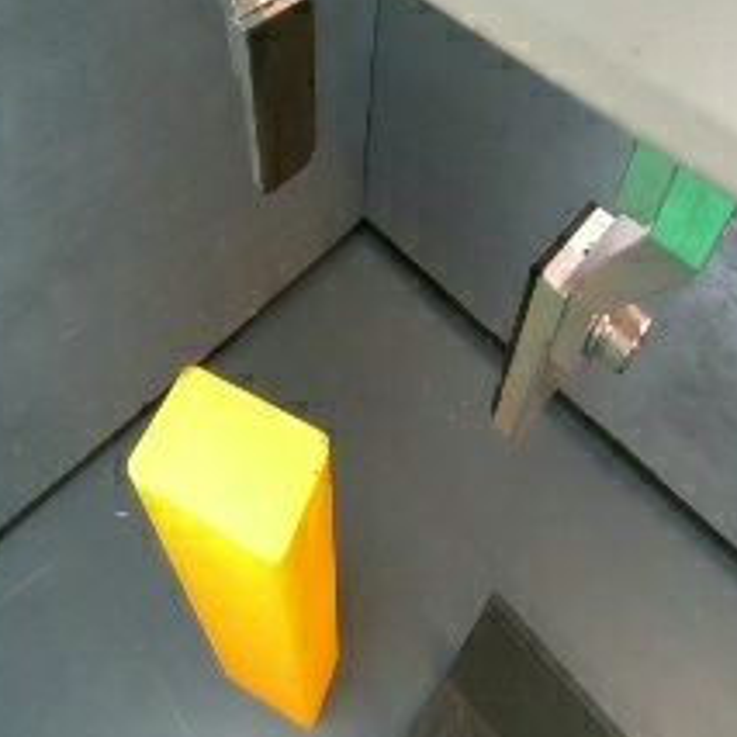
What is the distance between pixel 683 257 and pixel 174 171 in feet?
1.010

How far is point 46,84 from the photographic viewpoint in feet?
0.964

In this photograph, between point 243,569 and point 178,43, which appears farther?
point 178,43

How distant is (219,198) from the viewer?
0.351m

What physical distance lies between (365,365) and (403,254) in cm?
8.4

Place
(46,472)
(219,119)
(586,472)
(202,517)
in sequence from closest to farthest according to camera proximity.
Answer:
(202,517), (46,472), (586,472), (219,119)

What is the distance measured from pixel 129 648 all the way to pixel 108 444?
98 millimetres

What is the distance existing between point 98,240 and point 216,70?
111mm

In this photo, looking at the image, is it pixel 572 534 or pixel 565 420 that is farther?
pixel 565 420

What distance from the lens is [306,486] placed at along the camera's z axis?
0.146 m

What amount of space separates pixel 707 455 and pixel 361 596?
0.659 feet

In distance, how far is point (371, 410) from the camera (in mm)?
342

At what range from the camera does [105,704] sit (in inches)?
10.09

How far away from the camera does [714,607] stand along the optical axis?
289 millimetres

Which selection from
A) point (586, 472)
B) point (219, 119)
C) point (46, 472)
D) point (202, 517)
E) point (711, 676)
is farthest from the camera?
point (219, 119)

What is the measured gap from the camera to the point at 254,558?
14.0 cm

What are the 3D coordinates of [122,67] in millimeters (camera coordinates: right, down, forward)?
(-145, -133, 315)

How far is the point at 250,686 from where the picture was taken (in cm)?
25.1

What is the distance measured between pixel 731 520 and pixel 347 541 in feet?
0.688

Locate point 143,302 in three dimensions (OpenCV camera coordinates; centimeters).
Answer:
(-13.7, -3.0, 32.7)

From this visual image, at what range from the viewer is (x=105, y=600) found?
28.0cm

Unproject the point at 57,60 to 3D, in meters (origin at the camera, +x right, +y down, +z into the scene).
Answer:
(-0.174, -0.129, 0.296)
